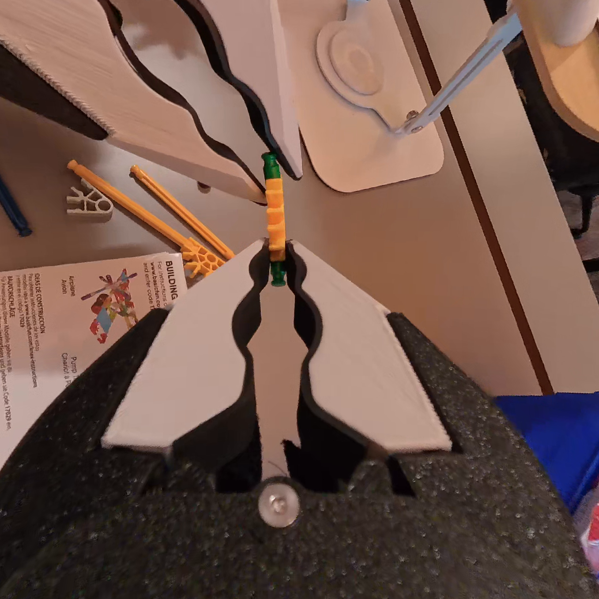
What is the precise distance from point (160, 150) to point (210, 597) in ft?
0.36

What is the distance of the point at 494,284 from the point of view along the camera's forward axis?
377 millimetres

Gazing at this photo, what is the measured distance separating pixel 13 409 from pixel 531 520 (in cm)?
19.5

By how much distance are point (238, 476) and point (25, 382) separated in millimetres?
125

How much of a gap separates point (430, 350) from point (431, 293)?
0.851 ft

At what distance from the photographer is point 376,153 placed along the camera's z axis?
31.7 centimetres

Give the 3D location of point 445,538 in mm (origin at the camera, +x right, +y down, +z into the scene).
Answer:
(19, 32, 51)

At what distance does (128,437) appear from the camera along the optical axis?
64 mm

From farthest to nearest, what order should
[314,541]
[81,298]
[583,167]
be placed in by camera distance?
1. [583,167]
2. [81,298]
3. [314,541]

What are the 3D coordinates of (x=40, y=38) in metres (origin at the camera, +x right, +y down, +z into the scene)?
(-0.064, -0.065, 0.080)

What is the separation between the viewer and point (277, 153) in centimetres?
12.8

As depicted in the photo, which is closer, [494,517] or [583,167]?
[494,517]

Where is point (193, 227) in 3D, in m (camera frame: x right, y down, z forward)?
(-0.070, -0.048, 0.226)

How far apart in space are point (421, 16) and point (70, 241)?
439mm

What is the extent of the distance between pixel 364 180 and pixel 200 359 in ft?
0.87

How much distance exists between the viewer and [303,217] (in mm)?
272

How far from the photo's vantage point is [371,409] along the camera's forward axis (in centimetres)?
7.2

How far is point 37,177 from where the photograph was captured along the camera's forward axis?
18.7 cm

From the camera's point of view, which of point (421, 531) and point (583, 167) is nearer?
point (421, 531)

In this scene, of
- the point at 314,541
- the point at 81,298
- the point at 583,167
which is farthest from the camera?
the point at 583,167

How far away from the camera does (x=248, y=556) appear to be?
0.05m

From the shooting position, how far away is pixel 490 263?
37.8 cm

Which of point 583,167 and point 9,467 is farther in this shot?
point 583,167
